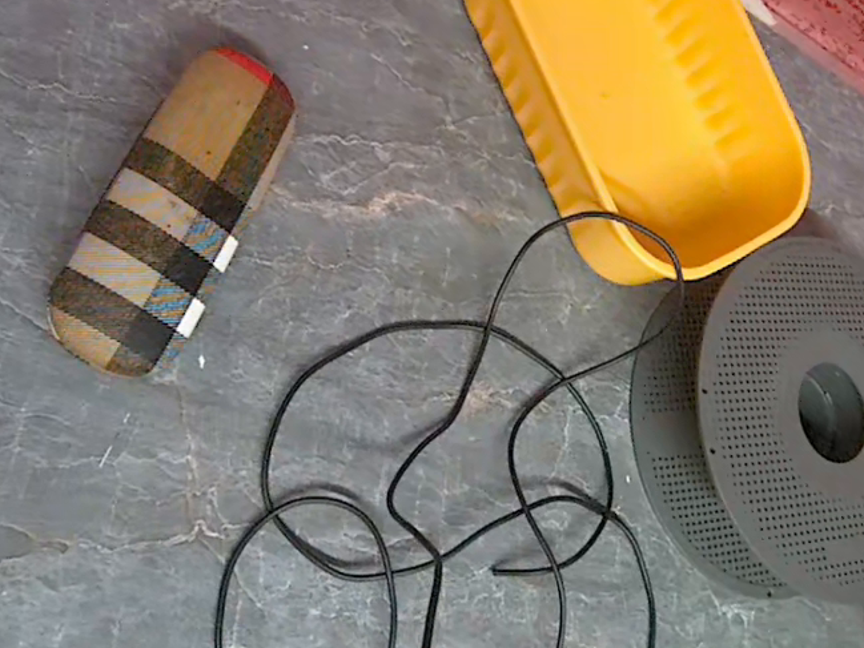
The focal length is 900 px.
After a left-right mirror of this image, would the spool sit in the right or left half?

left

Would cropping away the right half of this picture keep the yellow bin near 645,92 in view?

no

